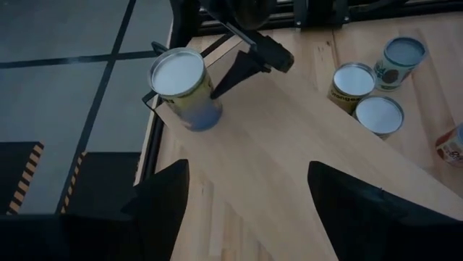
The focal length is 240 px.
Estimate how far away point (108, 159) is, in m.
1.416
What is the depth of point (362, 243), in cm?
7.2
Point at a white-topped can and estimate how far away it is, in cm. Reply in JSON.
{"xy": [378, 113], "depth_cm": 35.3}
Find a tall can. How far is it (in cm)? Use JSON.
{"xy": [179, 79], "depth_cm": 26.8}
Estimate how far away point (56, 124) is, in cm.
170.6
